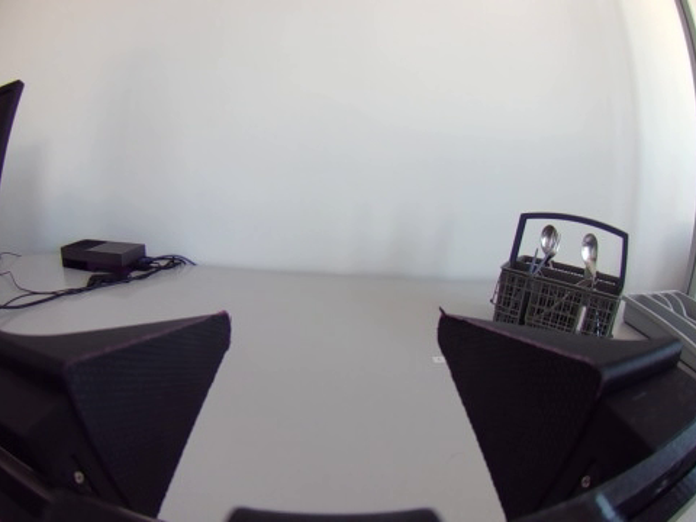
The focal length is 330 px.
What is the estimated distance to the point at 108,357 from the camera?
1.98 inches

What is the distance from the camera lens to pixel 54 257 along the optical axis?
27.95 inches

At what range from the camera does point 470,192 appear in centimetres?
77.6

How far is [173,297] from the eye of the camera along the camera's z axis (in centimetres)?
58.7

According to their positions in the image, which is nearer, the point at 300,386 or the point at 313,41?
the point at 300,386

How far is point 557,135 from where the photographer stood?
2.407 feet

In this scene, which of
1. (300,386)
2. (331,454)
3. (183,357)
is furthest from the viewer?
(300,386)

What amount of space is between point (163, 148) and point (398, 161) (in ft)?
2.01

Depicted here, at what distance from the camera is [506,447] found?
7.1 centimetres

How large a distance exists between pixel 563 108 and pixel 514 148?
0.744 ft

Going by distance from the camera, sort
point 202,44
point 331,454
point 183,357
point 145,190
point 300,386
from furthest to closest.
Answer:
1. point 145,190
2. point 202,44
3. point 300,386
4. point 331,454
5. point 183,357

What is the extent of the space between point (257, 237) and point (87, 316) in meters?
0.45

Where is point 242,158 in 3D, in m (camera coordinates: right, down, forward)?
(-0.256, -0.247, 0.745)

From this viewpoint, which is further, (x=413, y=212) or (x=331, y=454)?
(x=413, y=212)

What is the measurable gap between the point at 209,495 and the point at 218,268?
2.124 feet

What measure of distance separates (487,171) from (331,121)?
1.355 feet

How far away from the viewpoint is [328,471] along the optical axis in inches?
9.89

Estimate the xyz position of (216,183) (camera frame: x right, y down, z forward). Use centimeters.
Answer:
(-32.8, -19.1, 76.0)

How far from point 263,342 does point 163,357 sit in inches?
16.51

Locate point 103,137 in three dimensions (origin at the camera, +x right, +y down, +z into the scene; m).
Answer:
(-0.713, -0.350, 0.715)

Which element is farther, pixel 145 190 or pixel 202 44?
pixel 145 190

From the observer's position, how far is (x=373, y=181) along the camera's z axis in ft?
2.52

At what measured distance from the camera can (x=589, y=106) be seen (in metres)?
0.71
